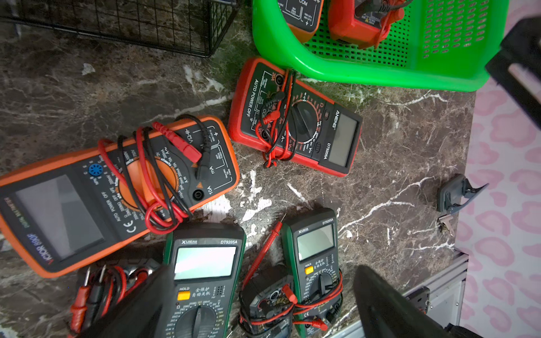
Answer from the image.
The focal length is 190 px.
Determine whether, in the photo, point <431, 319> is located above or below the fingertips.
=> below
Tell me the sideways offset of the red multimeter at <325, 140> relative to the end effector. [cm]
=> right 7.9 cm
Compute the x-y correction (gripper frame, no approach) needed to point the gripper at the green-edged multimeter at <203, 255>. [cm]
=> left 6.5 cm / down 8.4 cm
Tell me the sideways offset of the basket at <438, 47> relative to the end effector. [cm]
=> right 28.3 cm
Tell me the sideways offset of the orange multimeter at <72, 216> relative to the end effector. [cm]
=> left 14.6 cm
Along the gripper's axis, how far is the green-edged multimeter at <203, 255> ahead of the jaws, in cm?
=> 8.2 cm
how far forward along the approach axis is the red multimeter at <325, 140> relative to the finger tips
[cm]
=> 17.1 cm
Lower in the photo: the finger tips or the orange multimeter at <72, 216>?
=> the finger tips
